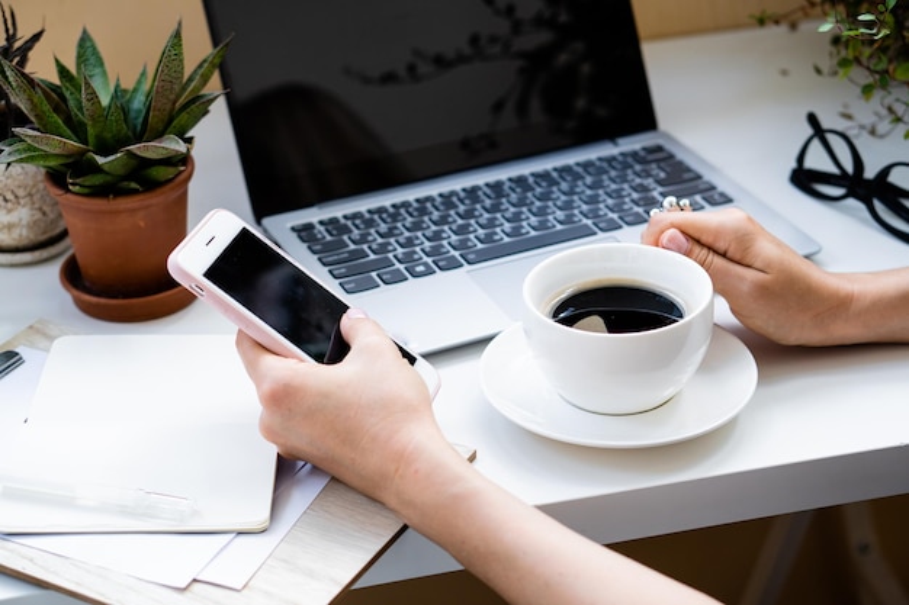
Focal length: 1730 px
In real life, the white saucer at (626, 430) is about 13.9 cm long.
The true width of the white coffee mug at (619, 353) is 9.6 cm.
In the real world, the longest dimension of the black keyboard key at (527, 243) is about 8.2 cm.
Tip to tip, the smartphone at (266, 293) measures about 15.3 cm.
